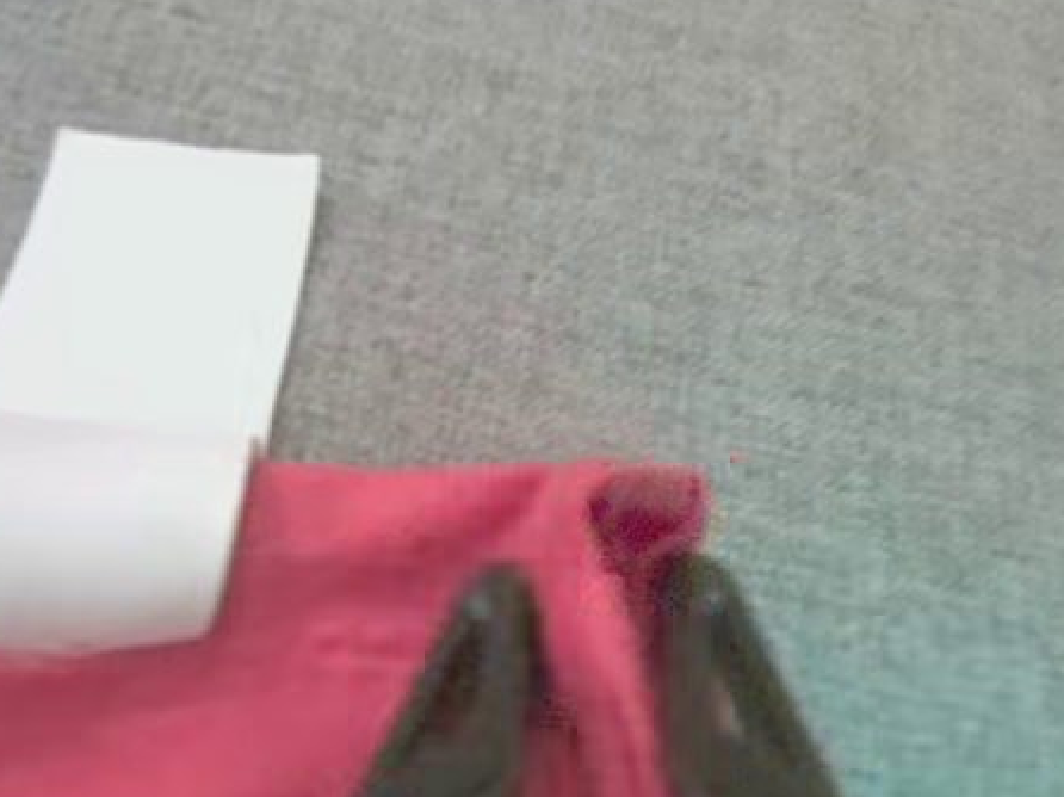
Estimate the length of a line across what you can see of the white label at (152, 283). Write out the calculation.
Physical span ≈ 2.6 cm
Opposite edges: (13, 263), (299, 304)
Apparent span = √((299 − 13)² + (304 − 263)²) = 289 px
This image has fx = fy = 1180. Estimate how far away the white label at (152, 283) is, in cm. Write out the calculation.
Distance from the camera = focal length × physical span ÷ apparent span = 1180 × 2.6 ÷ 289 = 10.6 cm
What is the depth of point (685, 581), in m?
0.093
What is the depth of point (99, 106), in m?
0.116
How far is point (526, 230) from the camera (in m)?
0.119
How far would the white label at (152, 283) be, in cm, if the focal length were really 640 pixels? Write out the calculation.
Distance from the camera = focal length × physical span ÷ apparent span = 640 × 2.6 ÷ 289 = 5.8 cm
